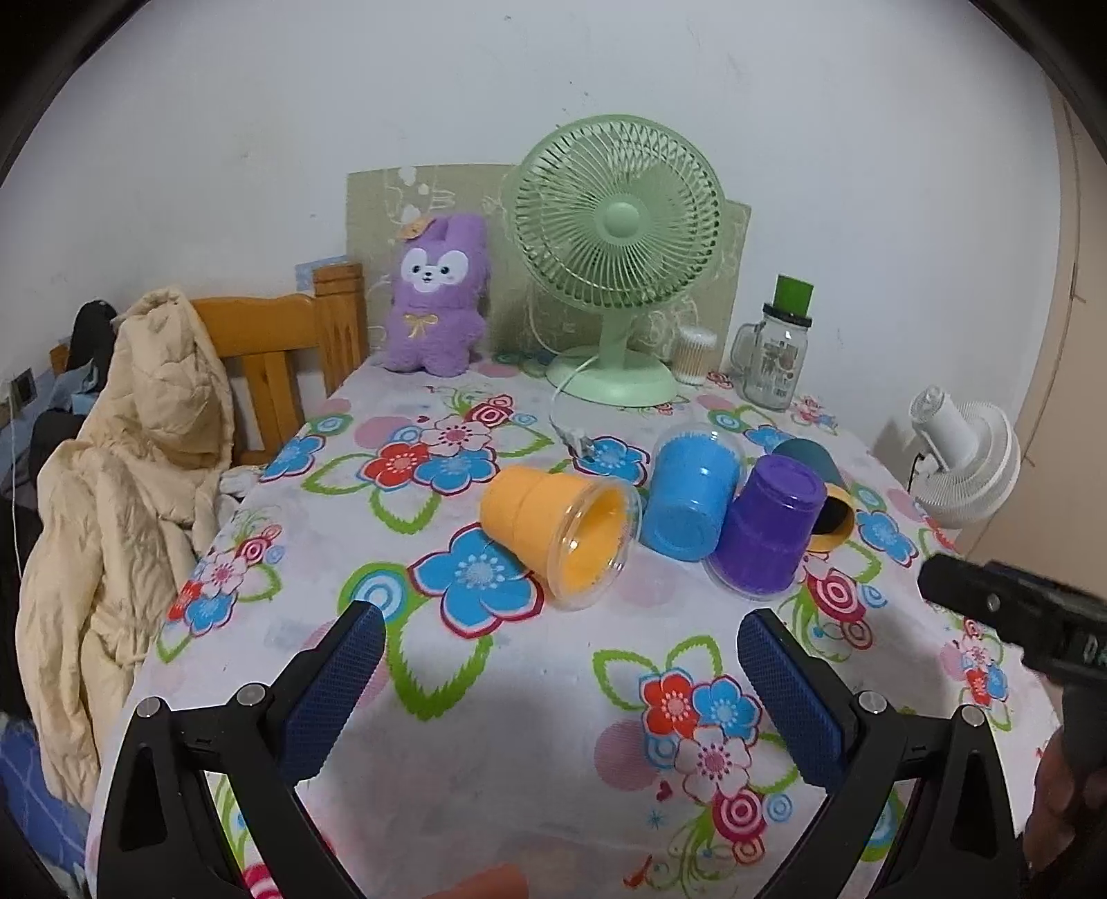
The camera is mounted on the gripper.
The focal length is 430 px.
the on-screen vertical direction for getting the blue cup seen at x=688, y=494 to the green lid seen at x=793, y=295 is up
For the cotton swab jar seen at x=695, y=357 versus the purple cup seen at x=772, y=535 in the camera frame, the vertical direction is up.
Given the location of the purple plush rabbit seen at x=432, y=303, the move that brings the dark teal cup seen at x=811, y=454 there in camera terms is 0.376 meters to the left, 0.197 meters up and 0.154 meters forward.
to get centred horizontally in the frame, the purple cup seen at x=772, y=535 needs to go left.
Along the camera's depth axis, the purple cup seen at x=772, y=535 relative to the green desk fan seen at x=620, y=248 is closer.
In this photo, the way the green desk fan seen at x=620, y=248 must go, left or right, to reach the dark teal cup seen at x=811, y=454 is right.
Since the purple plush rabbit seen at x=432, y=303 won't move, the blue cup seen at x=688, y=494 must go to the left in the image to meet it.
